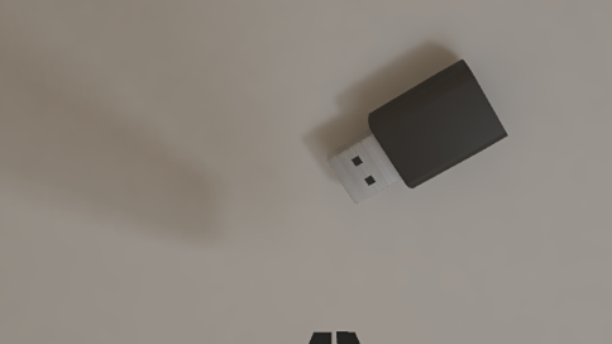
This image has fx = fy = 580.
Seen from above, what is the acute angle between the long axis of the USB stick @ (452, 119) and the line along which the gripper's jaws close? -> 32°
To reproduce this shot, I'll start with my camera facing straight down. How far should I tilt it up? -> 24°
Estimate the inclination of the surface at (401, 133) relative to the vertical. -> 90°
